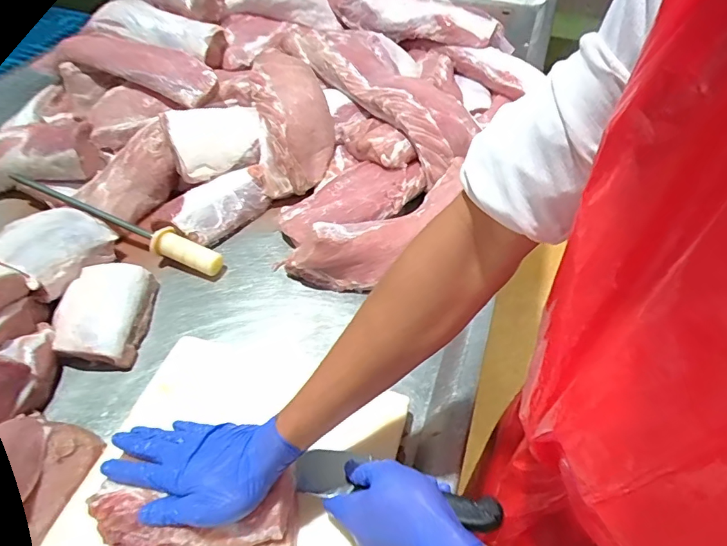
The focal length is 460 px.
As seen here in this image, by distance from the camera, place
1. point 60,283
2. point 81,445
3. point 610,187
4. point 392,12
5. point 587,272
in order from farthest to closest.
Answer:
point 392,12
point 60,283
point 81,445
point 587,272
point 610,187

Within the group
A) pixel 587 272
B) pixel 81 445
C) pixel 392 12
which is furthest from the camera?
pixel 392 12

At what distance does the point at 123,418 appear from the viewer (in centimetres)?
55.4

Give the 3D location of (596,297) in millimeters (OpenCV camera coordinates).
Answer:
(123, 13, 246)

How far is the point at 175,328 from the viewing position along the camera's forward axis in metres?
0.64

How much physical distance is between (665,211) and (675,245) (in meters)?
0.02

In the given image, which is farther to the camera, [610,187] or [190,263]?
[190,263]

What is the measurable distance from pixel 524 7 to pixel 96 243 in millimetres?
1316

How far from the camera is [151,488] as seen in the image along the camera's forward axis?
0.42 m

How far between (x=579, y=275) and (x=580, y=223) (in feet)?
0.09

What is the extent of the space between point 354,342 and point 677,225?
23.7cm

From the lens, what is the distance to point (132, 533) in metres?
0.41

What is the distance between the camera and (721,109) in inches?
6.87

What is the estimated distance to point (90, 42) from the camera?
0.91 m

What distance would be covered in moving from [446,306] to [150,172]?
2.070ft

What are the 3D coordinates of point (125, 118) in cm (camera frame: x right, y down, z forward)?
(-43.5, -28.2, 84.9)

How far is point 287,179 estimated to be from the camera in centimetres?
78.8

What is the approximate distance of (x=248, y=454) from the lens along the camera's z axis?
0.40m

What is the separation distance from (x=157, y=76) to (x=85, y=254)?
35.9 centimetres

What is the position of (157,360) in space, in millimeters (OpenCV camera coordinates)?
(-270, 114, 608)

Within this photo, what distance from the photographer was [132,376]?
0.59m

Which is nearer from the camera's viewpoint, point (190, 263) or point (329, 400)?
point (329, 400)

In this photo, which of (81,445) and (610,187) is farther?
(81,445)
